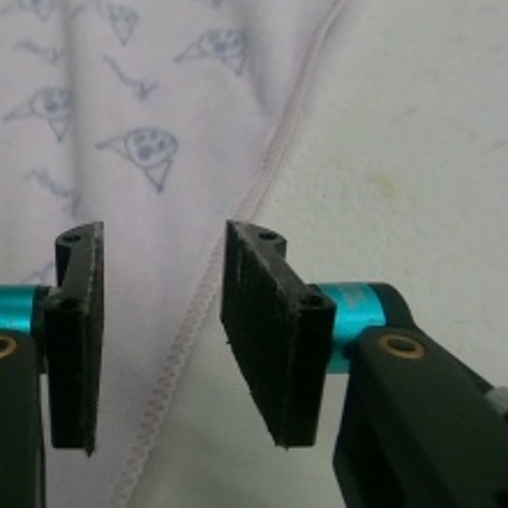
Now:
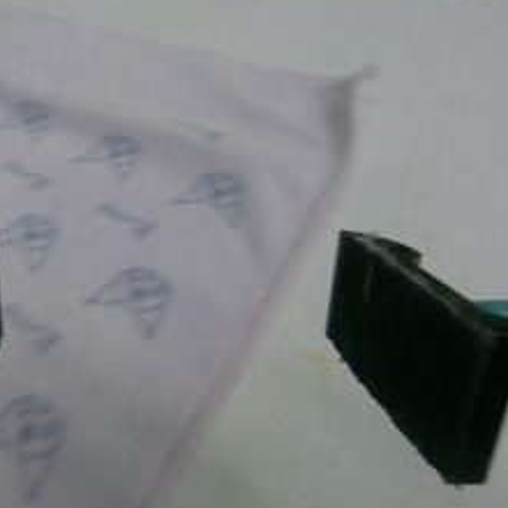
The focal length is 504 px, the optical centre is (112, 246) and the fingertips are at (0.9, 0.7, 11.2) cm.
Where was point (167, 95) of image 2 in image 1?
out of view
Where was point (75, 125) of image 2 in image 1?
out of view
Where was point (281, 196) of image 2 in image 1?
[282, 31]
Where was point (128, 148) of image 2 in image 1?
[132, 13]
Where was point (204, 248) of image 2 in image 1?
[212, 99]
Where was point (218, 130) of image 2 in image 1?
out of view
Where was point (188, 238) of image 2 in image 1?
[196, 92]
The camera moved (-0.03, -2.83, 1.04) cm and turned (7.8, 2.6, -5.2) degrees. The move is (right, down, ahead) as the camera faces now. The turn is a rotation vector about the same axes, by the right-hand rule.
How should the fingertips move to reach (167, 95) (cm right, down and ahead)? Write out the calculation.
Same point in image 1: out of view, so can't triangulate
Estimated depth ≈ 26.8 cm
Right of the camera = (x - centre x) · depth / focal length = (167 - 112) · 26.8 / 504 = 2.9 cm
Down from the camera = (y - centre y) · depth / focal length = (95 - 246) · 26.8 / 504 = -8.0 cm
From the fingertips = (right, down, depth) - fingertips = (2.9, -8.0, 26.8) - (0.9, 0.7, 11.2) = (2.0, -8.7, 15.6) cm
Would the fingertips close on that exact spot? no
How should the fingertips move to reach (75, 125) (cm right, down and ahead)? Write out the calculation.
Same point in image 1: out of view, so can't triangulate
Estimated depth ≈ 25.6 cm
Right of the camera = (x - centre x) · depth / focal length = (75 - 112) · 25.6 / 504 = -1.9 cm
Down from the camera = (y - centre y) · depth / focal length = (125 - 246) · 25.6 / 504 = -6.1 cm
From the fingertips = (right, down, depth) - fingertips = (-1.9, -6.1, 25.6) - (0.9, 0.7, 11.2) = (-2.8, -6.8, 14.4) cm
Would the fingertips close on that exact spot? no
